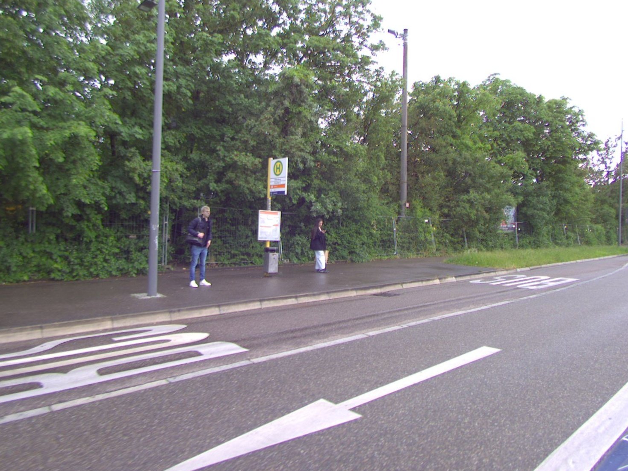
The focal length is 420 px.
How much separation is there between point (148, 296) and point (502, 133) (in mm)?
30428

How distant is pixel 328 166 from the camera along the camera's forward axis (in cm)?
1683

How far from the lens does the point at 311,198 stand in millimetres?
15914

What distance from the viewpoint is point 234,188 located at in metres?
14.8

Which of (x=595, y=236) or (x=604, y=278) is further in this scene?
(x=595, y=236)

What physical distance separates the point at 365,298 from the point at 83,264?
749 cm

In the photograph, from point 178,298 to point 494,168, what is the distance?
76.5 feet

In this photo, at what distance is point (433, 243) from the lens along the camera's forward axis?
907 inches

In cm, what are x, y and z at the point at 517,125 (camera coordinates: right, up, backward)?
(1506, 788, -3206)

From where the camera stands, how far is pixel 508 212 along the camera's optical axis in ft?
95.9

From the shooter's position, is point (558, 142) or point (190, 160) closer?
point (190, 160)

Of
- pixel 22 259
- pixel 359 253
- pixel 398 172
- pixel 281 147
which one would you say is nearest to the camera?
pixel 22 259

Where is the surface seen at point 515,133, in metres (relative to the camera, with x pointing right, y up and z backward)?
(14.75, 7.17, -31.77)

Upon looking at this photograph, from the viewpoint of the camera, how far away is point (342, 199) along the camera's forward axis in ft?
58.7

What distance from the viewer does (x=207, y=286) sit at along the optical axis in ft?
33.1

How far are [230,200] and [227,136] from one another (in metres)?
2.53

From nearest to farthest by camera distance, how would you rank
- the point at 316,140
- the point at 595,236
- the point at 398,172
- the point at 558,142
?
the point at 316,140 → the point at 398,172 → the point at 558,142 → the point at 595,236

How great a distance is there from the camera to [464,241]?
25569mm

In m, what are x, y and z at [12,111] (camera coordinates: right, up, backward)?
(-5.78, 2.29, -7.86)

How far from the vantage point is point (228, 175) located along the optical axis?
13469 mm

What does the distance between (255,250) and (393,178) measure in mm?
11335

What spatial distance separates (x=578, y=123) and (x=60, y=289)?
3905cm
